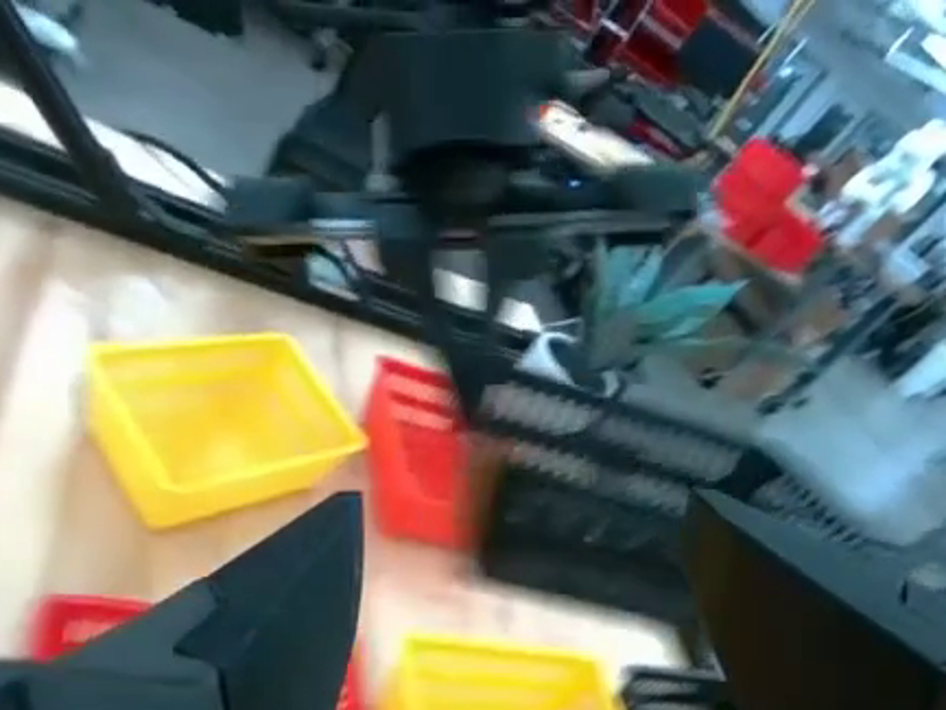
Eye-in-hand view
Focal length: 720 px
breadth of the yellow basket @ (217, 422)	16cm
